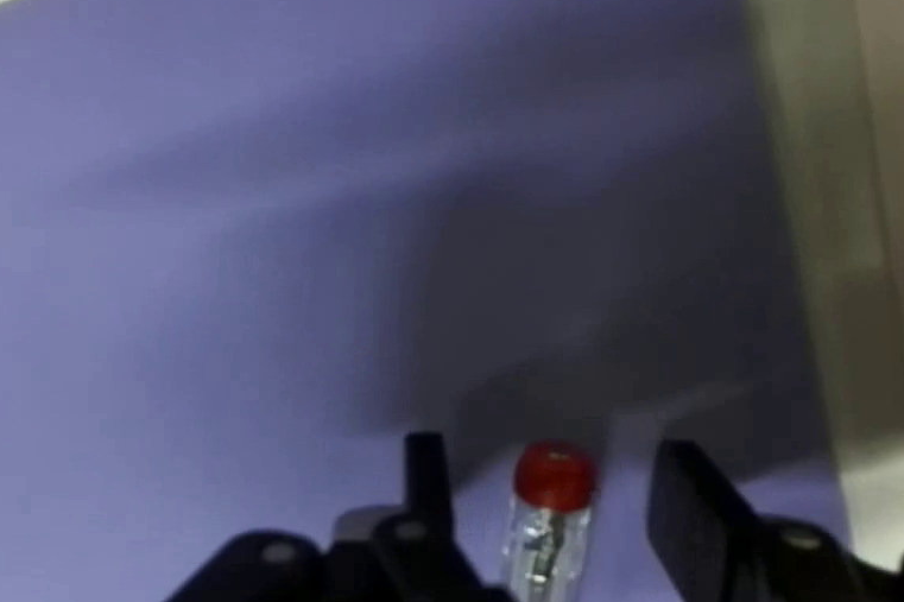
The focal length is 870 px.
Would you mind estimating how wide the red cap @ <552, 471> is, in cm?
It measures about 1.6 cm.
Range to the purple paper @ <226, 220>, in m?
The purple paper @ <226, 220> sits about 0.167 m away.
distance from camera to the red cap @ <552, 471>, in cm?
17.3 cm.
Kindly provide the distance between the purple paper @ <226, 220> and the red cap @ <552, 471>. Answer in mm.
Looks like 80 mm.
